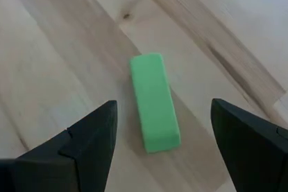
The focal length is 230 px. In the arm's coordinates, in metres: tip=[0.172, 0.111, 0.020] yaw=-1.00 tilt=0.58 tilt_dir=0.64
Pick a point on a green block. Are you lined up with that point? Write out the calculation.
Green block: at (154, 102)
Where the gripper would land: (166, 114)
Error right in the image ≈ -0.006 m
Error up in the image ≈ 0.007 m
Image right, in the arm's axes = (cos(yaw), sin(yaw)) = (cos(-1.00), sin(-1.00)) = (0.540, -0.841)
Image up, in the arm's axes = (-sin(yaw), cos(yaw)) = (0.841, 0.540)
Move = error right × image right + error up × image up = -0.006 × (0.540, -0.841) + 0.007 × (0.841, 0.540) = (0.003, 0.009) m
Goal = tip + move = (0.172, 0.111) + (0.003, 0.009) = (0.175, 0.120) m
Distance to move = √(0.003² + 0.009²) = 0.009 m
Lined up (within 0.02 m)? 0.009 < 0.02, so yes
